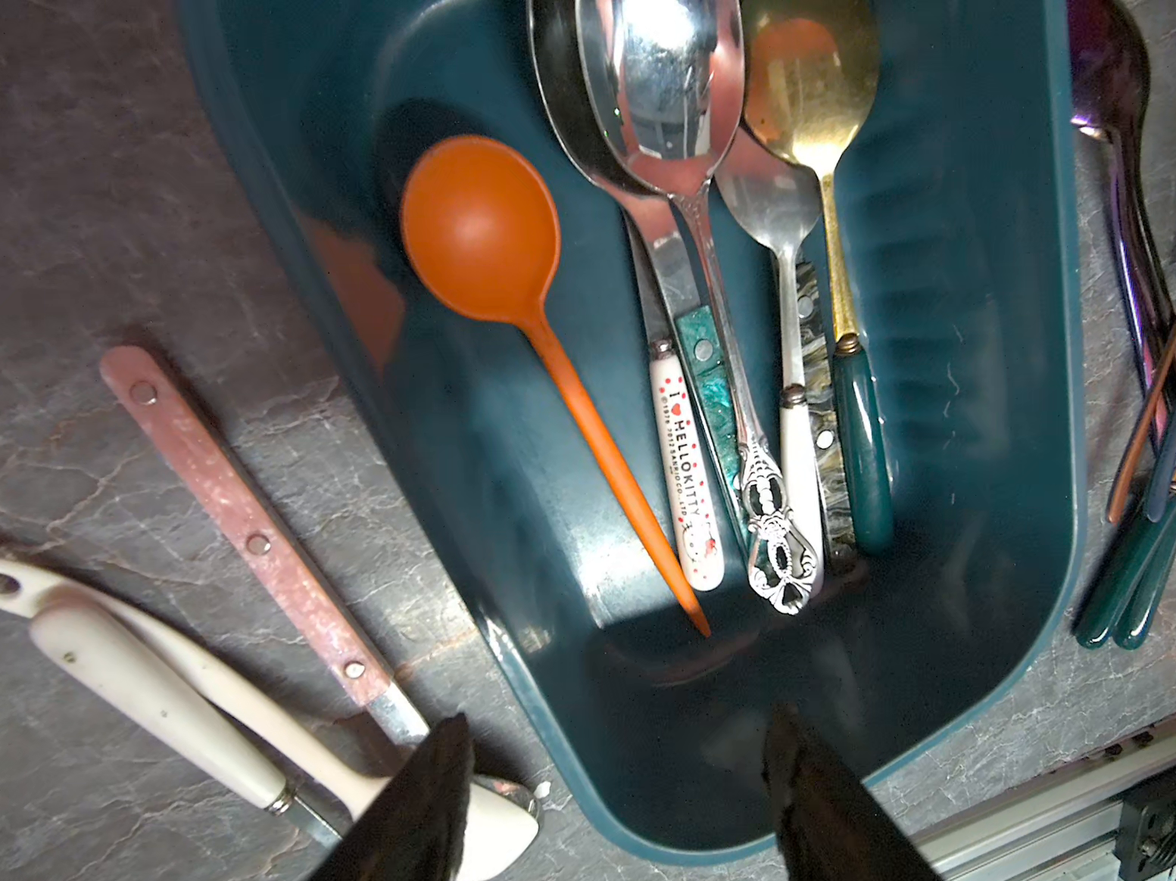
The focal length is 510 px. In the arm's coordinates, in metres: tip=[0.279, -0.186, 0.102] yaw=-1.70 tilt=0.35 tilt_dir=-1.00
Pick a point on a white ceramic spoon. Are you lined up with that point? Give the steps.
White ceramic spoon: pixel (232, 674)
Going straight down, the gripper lands at: (555, 548)
Gap right in the image ≈ -0.100 m
Gap up in the image ≈ -0.027 m
Image right, in the arm's axes = (cos(yaw), sin(yaw)) = (cos(-1.70), sin(-1.70)) = (-0.129, -0.992)
Image up, in the arm's axes = (-sin(yaw), cos(yaw)) = (0.992, -0.129)
Move = gap right × image right + gap up × image up = -0.100 × (-0.129, -0.992) + (-0.027) × (0.992, -0.129) = (-0.014, 0.103) m
Goal = tip + move = (0.279, -0.186) + (-0.014, 0.103) = (0.265, -0.083) m
Distance to move = √((-0.014)² + 0.103²) = 0.104 m
Lined up (within 0.02 m)? 0.104 ≥ 0.02, so no
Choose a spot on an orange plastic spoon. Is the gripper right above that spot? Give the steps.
Orange plastic spoon: pixel (481, 229)
Going straight down, the gripper lands at: (555, 548)
Gap right in the image ≈ -0.019 m
Gap up in the image ≈ 0.093 m
Image right, in the arm's axes = (cos(yaw), sin(yaw)) = (cos(-1.70), sin(-1.70)) = (-0.129, -0.992)
Image up, in the arm's axes = (-sin(yaw), cos(yaw)) = (0.992, -0.129)
Move = gap right × image right + gap up × image up = -0.019 × (-0.129, -0.992) + 0.093 × (0.992, -0.129) = (0.095, 0.007) m
Goal = tip + move = (0.279, -0.186) + (0.095, 0.007) = (0.374, -0.179) m
Distance to move = √(0.095² + 0.007²) = 0.095 m
Lined up (within 0.02 m)? 0.095 ≥ 0.02, so no
